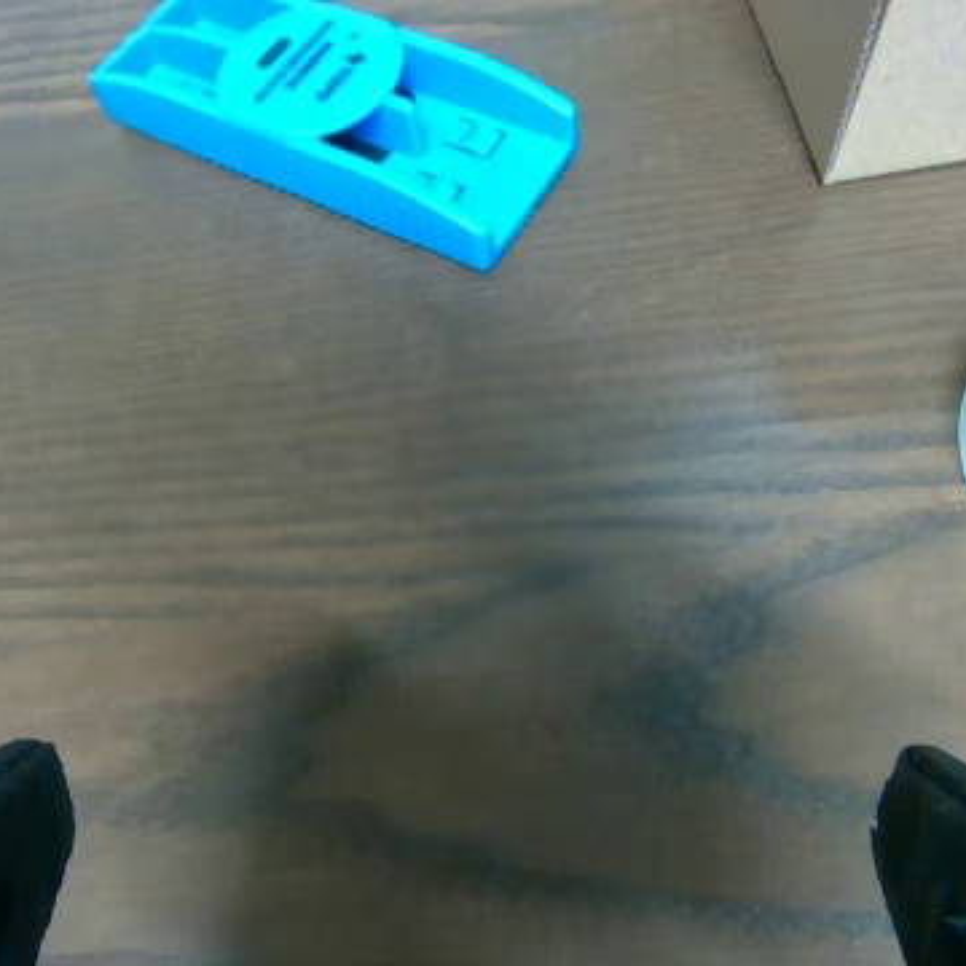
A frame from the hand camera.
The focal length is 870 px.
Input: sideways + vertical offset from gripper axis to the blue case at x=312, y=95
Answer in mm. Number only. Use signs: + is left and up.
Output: +41, +63
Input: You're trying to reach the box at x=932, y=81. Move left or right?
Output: right
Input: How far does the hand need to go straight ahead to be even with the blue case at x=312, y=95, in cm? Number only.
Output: 18.8
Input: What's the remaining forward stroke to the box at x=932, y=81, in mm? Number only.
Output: 164
